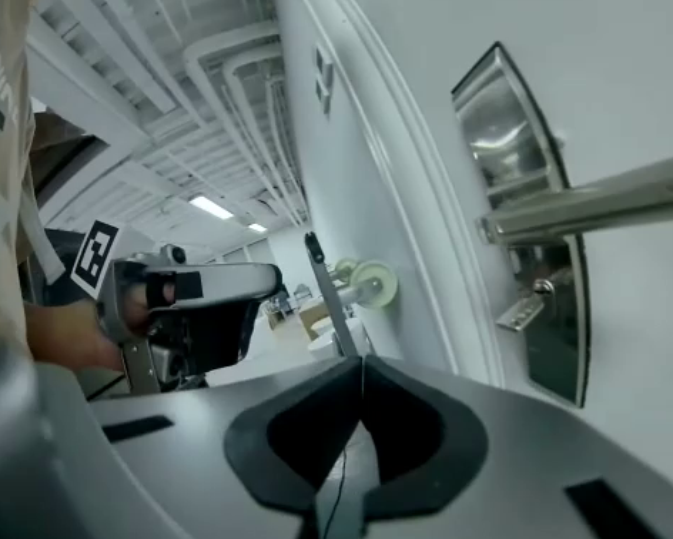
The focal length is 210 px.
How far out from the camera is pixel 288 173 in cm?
268.6

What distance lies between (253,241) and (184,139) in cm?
311.1

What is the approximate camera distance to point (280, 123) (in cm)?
170.7

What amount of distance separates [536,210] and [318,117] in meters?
0.83

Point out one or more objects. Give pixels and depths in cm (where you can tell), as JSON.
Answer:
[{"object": "key", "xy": [526, 310], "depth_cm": 12.4}, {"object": "lever", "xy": [599, 201]}]

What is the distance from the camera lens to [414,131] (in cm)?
22.9

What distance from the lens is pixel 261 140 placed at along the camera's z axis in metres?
1.77

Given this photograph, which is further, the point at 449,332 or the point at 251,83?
the point at 251,83

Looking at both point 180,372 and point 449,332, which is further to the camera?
point 449,332

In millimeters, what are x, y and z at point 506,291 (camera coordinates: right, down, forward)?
(181, 27, 191)

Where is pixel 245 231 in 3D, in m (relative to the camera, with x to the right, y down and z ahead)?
(-1.802, -0.725, 4.131)

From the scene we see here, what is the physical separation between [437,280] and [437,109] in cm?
22.6

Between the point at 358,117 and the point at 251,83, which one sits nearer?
the point at 358,117

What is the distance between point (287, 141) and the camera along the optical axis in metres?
2.16

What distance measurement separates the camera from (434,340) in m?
0.43

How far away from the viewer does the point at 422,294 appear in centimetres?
40.9

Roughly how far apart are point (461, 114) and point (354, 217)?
2.017 feet

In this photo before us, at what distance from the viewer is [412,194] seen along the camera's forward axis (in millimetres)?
276
